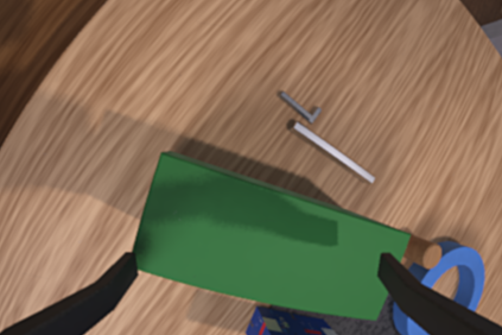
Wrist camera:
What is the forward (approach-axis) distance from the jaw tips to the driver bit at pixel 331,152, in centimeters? 11.5 centimeters
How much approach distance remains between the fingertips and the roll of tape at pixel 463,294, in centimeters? 13.1 centimeters
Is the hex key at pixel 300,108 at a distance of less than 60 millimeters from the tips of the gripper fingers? no
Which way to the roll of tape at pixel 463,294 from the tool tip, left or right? right
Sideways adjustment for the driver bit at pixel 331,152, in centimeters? right 5.5 centimeters
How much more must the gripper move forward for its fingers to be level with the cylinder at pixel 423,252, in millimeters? 99 millimeters
